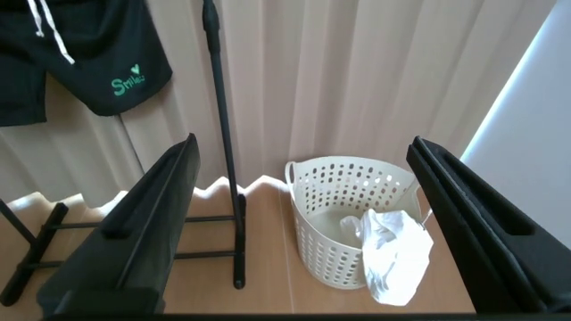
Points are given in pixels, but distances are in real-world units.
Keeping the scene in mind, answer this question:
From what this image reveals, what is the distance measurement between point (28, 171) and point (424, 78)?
1.555 metres

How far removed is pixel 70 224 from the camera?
117.2 centimetres

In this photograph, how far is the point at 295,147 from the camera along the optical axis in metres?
1.228

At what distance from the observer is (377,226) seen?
0.852 metres

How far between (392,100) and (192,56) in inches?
28.96

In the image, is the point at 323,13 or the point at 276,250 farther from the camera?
the point at 276,250

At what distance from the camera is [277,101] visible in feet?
3.563

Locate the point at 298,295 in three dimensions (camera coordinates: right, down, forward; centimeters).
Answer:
(4.8, 46.6, 100.8)

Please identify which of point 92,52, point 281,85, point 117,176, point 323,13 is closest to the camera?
point 92,52

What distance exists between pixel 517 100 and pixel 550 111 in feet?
0.420

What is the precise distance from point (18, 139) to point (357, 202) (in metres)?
1.282

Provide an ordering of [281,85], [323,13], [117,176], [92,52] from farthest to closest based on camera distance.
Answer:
[117,176], [281,85], [323,13], [92,52]

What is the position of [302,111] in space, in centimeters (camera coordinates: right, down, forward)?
(6.6, -18.9, 110.4)

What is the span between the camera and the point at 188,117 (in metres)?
1.058

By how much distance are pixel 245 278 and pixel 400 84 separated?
2.944ft

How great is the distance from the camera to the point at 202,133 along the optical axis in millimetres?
1132

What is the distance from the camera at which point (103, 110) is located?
0.741 meters

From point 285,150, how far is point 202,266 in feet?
1.816

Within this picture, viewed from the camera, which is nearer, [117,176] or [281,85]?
[281,85]

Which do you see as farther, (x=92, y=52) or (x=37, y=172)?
(x=37, y=172)

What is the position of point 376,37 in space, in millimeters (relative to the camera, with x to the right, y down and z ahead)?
(295, -394, 930)

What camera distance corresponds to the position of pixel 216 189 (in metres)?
1.343

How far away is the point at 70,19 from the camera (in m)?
0.621
